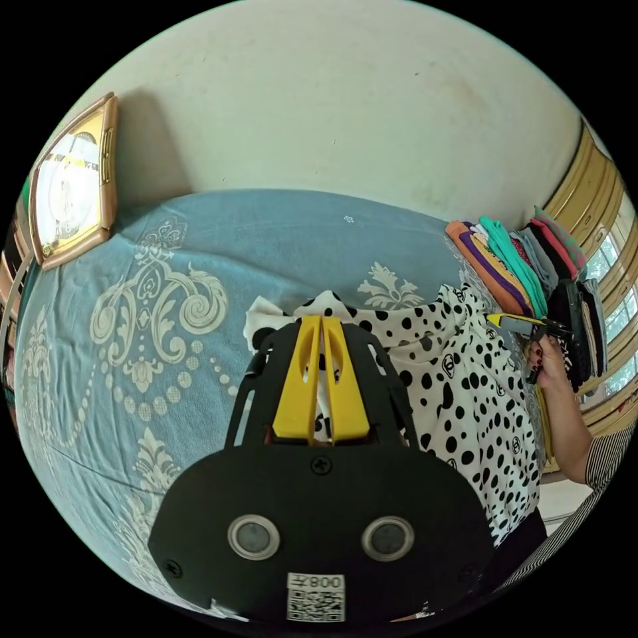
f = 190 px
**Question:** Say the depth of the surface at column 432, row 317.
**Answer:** Around 37.7 cm.

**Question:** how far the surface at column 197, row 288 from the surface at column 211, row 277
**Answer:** Around 3.2 cm.

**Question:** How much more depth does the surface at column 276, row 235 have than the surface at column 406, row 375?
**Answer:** Around 8.6 cm.

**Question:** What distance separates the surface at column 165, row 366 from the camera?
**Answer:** Around 21.3 cm.

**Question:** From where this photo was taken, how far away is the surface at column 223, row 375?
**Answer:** Around 23.4 cm.

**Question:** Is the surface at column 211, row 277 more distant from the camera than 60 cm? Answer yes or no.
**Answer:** No.

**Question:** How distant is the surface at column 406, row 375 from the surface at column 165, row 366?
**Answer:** Around 38.3 cm.

